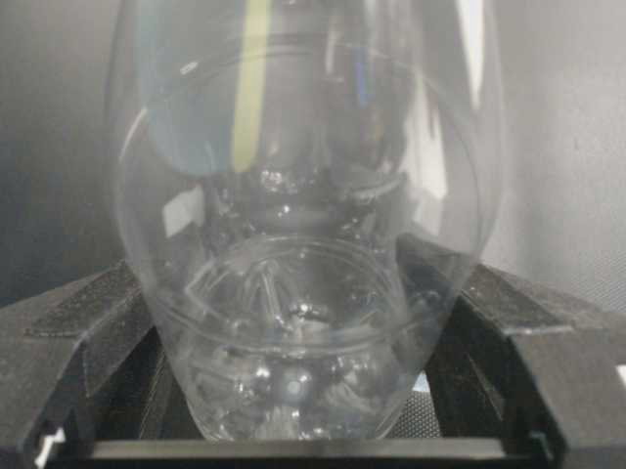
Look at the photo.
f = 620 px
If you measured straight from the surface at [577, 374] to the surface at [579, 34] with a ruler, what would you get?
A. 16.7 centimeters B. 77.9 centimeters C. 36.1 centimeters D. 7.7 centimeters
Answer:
A
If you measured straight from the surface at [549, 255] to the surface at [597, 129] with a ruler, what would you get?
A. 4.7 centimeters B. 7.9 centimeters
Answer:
A
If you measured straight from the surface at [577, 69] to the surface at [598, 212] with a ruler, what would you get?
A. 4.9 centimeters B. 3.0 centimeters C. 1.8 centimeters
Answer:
A
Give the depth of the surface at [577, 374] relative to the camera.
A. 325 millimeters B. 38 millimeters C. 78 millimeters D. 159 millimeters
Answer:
C
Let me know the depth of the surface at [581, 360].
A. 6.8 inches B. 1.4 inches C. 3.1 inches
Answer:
C
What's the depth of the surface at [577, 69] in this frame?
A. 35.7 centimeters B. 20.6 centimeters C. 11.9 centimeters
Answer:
B
